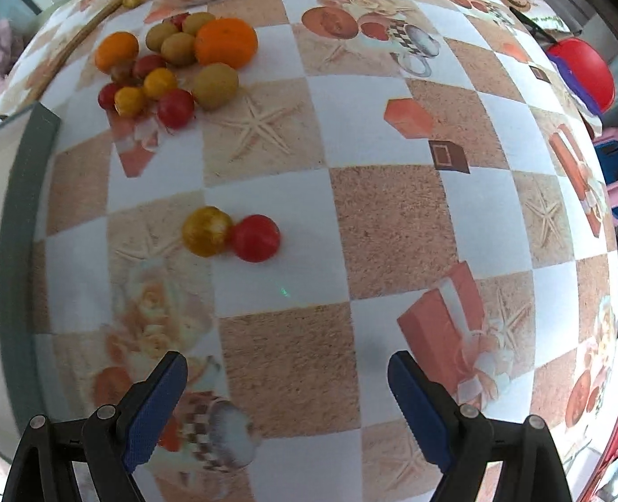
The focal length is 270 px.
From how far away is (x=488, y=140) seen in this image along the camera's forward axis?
145 millimetres

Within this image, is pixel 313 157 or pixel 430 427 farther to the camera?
pixel 313 157

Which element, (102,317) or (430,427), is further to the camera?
(102,317)

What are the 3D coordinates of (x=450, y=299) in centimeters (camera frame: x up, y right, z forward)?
(-2.3, 7.5, 12.9)

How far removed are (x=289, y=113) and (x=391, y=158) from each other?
0.06 meters

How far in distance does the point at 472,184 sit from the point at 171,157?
0.17 meters

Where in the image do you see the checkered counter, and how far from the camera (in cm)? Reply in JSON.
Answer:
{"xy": [391, 226], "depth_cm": 13.2}

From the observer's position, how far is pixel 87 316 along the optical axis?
119mm

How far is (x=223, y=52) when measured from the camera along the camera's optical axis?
12.1 centimetres

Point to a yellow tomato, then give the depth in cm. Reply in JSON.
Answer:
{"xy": [207, 230], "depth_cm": 11.1}

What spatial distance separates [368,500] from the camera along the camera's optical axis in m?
0.11

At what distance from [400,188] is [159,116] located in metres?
0.14

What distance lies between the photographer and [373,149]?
138 millimetres

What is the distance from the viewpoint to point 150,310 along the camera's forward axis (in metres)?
0.12

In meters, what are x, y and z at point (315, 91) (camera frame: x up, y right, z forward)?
(0.094, 0.006, 0.142)

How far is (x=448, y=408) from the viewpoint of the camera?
68 millimetres

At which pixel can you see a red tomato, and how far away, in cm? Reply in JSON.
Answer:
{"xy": [256, 237], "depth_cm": 11.3}

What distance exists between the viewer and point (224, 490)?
0.350ft

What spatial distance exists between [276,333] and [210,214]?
0.06 m
